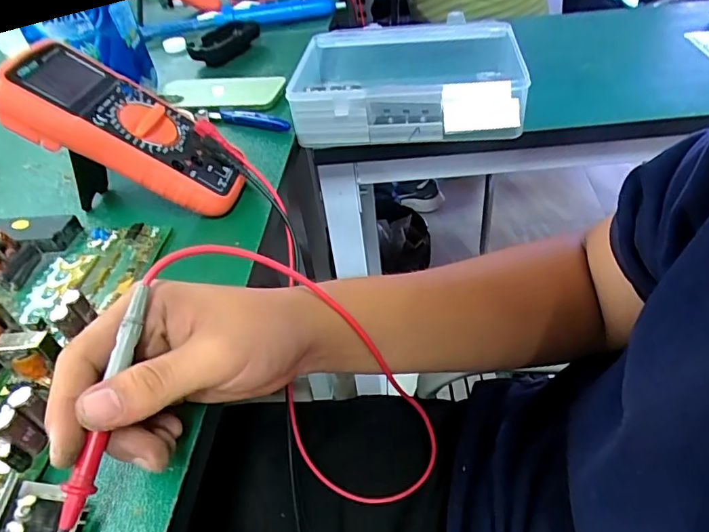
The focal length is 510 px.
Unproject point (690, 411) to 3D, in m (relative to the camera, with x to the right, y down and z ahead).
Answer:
(0.135, 0.058, 0.196)

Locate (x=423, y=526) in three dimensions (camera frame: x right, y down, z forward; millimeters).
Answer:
(56, 208, 398)

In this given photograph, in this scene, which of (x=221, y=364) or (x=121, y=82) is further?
(x=121, y=82)

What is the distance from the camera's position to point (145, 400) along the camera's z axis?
20.9 centimetres

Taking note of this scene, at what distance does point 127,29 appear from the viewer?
56.2 cm

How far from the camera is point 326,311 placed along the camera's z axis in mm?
277

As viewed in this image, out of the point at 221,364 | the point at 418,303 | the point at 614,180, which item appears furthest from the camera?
the point at 614,180

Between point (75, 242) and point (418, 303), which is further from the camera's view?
point (75, 242)

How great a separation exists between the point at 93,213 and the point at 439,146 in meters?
0.316

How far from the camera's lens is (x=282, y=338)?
0.252m

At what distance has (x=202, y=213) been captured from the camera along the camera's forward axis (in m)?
0.410

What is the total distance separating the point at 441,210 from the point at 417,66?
1033 mm

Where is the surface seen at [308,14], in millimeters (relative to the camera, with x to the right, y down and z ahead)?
(-73, -403, 840)

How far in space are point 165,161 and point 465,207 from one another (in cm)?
132.3

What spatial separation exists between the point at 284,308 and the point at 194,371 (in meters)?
0.059

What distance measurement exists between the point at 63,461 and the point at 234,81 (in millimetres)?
531

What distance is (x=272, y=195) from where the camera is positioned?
1.395 feet

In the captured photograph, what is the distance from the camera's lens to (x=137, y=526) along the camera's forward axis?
23.5 cm

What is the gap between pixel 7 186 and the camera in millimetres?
510

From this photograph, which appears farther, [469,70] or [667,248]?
[469,70]

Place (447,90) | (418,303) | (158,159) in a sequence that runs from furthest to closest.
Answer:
(447,90) > (158,159) > (418,303)

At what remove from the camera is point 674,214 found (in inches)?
9.44

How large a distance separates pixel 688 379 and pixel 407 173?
37.7cm
